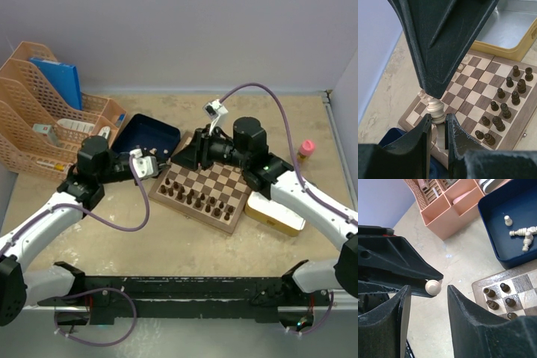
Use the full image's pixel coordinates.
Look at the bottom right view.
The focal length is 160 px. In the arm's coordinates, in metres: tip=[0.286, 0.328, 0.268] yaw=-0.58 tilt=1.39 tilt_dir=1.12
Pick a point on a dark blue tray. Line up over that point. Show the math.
Dark blue tray: at (530, 201)
Spot straight below the gripper: (501, 321)
Gap right in the image ~ 0.118 m
Gap up in the image ~ 0.259 m
Image right, in the arm's axes = (cos(yaw), sin(yaw)) = (cos(-0.58), sin(-0.58)) = (0.836, -0.548)
Image up, in the arm's axes = (-sin(yaw), cos(yaw)) = (0.548, 0.836)
Move = gap right * image right + gap up * image up = 0.118 * (0.836, -0.548) + 0.259 * (0.548, 0.836) = (0.241, 0.152) m
Target = tip + move = (0.286, 0.328) + (0.241, 0.152) = (0.527, 0.480) m
Distance to move = sqrt(0.241**2 + 0.152**2) = 0.285 m
Lined up before the move (within 0.02 m)? 0.285 >= 0.02, so no
